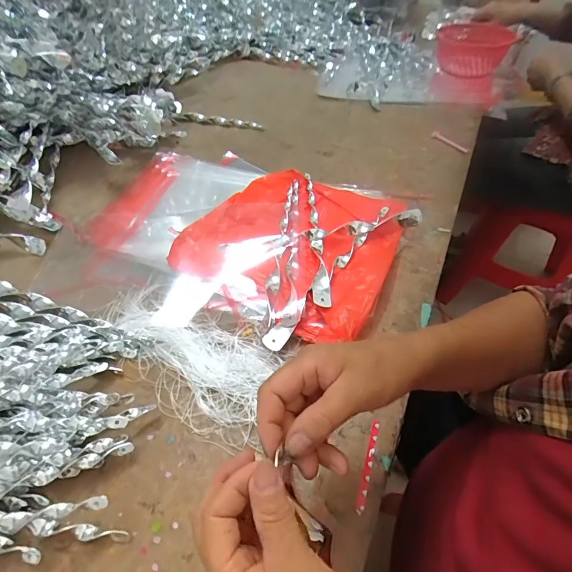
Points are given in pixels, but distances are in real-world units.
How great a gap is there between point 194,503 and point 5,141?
2.027ft

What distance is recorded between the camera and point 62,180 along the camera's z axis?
0.668 m

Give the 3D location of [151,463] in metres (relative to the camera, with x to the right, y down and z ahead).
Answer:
(-0.130, 0.173, 0.359)

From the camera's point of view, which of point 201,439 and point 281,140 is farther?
point 281,140

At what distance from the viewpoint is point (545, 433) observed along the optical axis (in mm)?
269

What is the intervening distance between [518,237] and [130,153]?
1.555m

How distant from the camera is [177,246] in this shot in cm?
51.9

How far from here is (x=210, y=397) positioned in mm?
395

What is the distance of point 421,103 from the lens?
0.860 m

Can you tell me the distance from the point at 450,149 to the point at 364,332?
0.486m

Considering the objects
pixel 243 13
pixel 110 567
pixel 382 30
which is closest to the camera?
pixel 110 567

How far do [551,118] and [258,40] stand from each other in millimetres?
829

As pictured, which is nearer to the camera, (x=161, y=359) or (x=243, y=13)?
(x=161, y=359)

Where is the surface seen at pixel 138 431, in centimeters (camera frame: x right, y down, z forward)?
(-15.1, 15.0, 37.9)

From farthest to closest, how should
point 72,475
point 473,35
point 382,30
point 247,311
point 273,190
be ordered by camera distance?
point 382,30
point 473,35
point 273,190
point 247,311
point 72,475

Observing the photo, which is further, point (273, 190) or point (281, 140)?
point (281, 140)

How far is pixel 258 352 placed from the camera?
1.402 ft

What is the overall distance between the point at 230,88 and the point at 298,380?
899 millimetres

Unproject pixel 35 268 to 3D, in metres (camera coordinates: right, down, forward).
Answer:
(-0.368, -0.026, 0.543)

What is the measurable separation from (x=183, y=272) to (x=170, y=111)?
44.8 centimetres

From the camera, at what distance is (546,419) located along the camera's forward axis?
269mm

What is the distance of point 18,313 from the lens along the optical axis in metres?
0.474

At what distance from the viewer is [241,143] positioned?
771 mm
